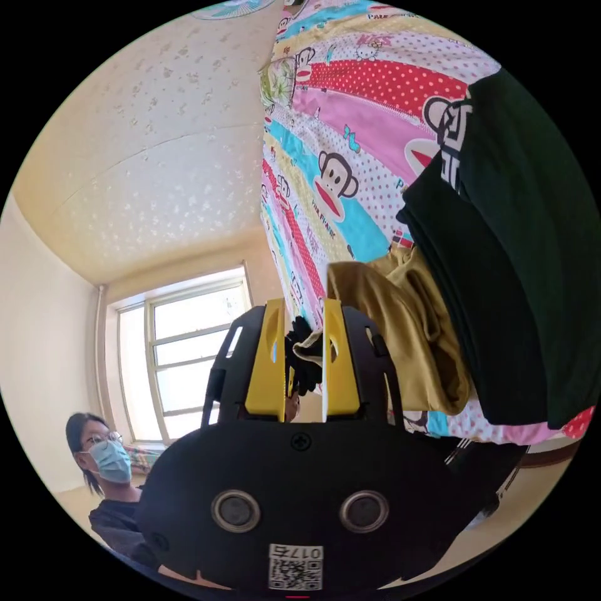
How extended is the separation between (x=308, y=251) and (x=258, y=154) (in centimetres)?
89.6

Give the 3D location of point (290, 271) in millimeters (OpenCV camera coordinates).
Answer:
(-61, -196, 933)

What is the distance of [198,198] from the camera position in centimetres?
104.5

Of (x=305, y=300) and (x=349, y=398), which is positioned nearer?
(x=349, y=398)

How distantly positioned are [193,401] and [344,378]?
1843 mm

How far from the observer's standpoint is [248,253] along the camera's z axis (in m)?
1.692

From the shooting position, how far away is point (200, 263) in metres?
1.596

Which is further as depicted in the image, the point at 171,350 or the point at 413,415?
the point at 171,350

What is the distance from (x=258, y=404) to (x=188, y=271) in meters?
1.922

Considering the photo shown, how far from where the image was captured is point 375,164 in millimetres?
232

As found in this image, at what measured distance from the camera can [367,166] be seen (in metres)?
0.251

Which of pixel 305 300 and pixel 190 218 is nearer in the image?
pixel 305 300

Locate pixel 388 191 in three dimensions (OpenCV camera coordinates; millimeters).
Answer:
(144, -193, 235)

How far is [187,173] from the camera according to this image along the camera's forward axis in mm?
814

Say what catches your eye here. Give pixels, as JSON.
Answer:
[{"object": "bedspread", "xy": [350, 125]}, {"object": "window", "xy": [181, 350]}, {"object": "person", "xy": [103, 454]}, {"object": "dark folded garment", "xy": [519, 250]}]

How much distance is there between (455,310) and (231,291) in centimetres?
189.4

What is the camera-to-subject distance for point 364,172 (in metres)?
0.264

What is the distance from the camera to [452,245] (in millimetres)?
127
